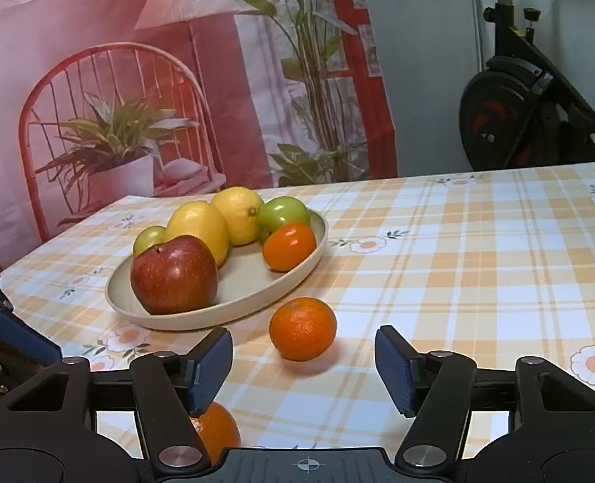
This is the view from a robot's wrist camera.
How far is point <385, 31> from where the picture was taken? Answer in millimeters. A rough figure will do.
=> Approximately 1368mm.
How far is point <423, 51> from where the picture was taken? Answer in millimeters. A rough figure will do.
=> Approximately 1415mm.
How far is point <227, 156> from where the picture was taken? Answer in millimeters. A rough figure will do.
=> Approximately 902mm.
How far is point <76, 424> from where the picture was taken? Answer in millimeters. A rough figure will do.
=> Approximately 59mm.
